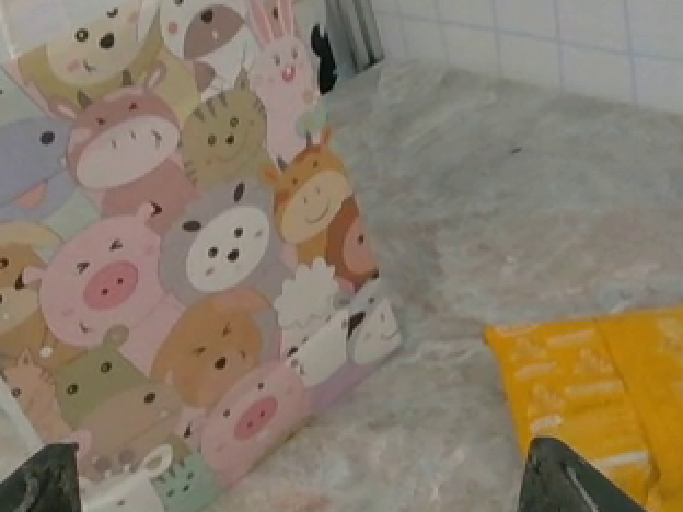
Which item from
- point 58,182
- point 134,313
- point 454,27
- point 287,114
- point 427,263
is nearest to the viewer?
point 58,182

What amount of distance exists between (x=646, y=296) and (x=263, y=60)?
0.27m

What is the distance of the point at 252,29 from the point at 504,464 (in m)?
0.25

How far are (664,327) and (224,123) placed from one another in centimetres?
25.4

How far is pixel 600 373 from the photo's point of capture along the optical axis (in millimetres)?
444

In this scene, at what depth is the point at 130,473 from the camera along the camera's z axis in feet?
1.41

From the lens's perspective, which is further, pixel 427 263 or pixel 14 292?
pixel 427 263

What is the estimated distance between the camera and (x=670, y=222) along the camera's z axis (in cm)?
57.5

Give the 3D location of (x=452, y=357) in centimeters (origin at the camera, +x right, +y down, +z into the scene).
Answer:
(6.5, 6.0, 52.4)

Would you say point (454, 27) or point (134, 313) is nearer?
point (134, 313)

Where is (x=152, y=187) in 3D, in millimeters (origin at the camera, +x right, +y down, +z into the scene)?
(-86, -31, 382)

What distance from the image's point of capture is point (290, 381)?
48.2 cm

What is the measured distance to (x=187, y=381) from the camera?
43.1 centimetres

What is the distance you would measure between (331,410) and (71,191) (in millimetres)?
223

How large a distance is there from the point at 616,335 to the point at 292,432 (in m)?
0.18

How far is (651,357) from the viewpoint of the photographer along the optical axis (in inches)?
17.62

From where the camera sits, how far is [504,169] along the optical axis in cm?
67.8

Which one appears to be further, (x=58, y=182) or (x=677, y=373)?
(x=677, y=373)

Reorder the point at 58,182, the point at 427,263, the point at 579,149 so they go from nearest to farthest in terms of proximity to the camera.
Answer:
the point at 58,182 → the point at 427,263 → the point at 579,149

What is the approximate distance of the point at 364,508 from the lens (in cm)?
45.0

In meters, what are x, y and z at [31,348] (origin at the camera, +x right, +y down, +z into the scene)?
(-0.136, 0.041, 0.373)

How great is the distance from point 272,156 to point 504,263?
22.1 centimetres

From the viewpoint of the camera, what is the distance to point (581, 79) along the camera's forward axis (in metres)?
0.77
